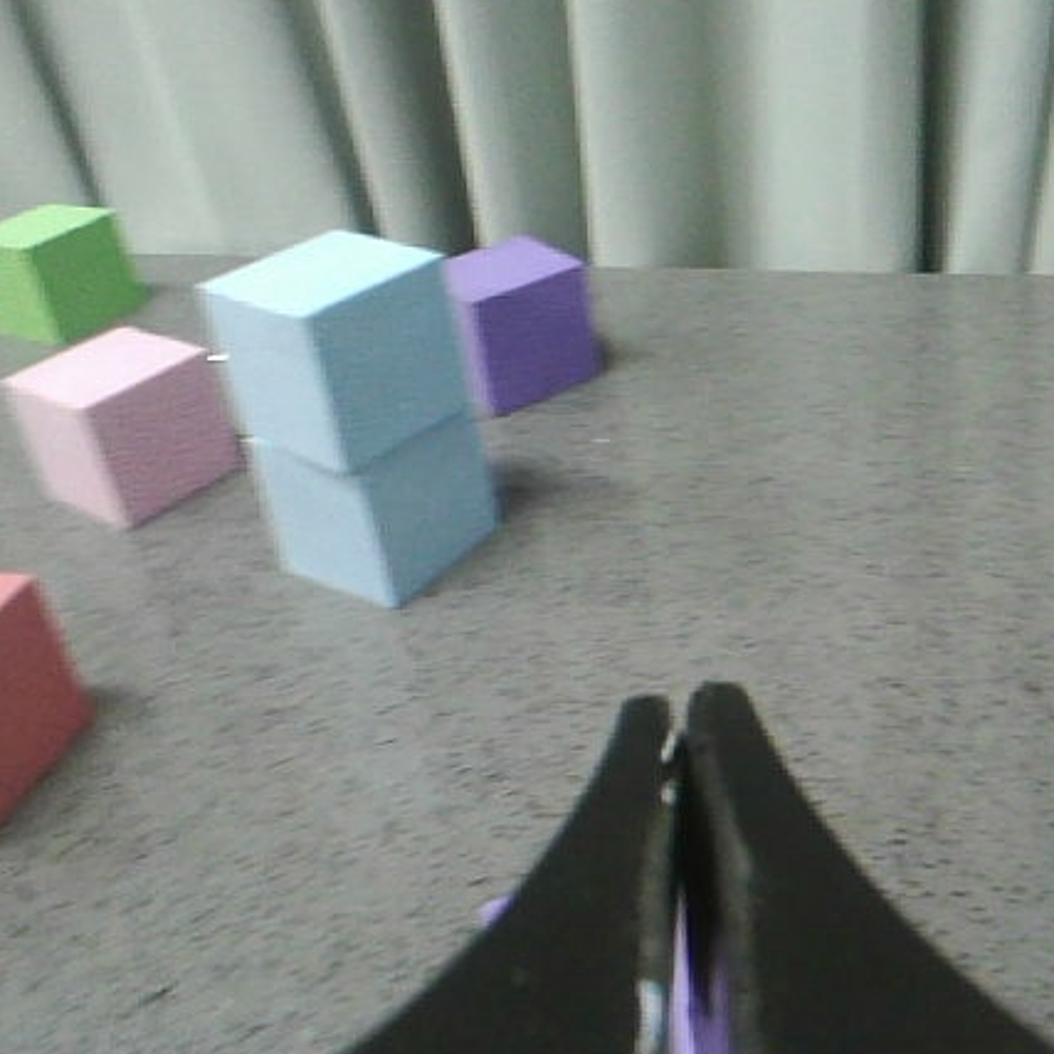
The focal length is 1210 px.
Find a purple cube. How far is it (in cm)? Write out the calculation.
Position in the image: (522, 299)
Opposite edges: (508, 239), (542, 398)
Apparent span = √((542 − 508)² + (398 − 239)²) = 163 px
Physical span ≈ 8.1 cm
Depth = focal length × physical span / apparent span = 1210 × 8.1 / 163 = 60.1 cm
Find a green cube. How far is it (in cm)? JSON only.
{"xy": [55, 275], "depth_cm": 69.3}
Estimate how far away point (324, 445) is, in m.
0.419
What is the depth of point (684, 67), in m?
0.682
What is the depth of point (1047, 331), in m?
0.586
